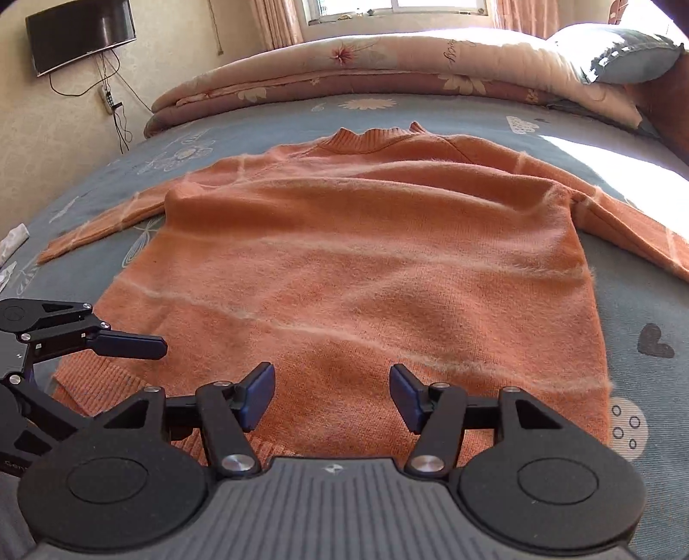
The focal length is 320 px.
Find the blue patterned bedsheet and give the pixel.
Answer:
(645, 328)

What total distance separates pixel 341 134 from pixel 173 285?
0.34 m

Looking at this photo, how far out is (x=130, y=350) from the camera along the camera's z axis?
0.19m

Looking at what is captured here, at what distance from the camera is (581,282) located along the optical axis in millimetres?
187

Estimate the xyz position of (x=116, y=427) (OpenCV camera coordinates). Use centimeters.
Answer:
(-5.9, 3.6, 6.7)

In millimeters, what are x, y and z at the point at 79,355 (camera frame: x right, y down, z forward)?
(-252, 58, 240)

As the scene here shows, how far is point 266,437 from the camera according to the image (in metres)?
0.17

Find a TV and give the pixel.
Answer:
[77, 32]

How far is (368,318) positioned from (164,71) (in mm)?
2435

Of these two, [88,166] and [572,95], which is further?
[88,166]

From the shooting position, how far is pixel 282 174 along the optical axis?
0.43 meters

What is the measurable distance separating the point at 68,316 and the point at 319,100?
940 millimetres

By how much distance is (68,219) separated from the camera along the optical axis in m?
0.59

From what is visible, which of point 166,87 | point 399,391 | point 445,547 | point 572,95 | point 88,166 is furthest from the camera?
point 166,87

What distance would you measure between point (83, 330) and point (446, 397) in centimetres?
21.1

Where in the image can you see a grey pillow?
(625, 56)

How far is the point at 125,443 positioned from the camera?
56 millimetres

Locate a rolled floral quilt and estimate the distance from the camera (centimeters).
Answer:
[387, 64], 75.4 centimeters

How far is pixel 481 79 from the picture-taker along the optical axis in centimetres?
69.3

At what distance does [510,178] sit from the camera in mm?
270

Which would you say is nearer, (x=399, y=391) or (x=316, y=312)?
(x=399, y=391)
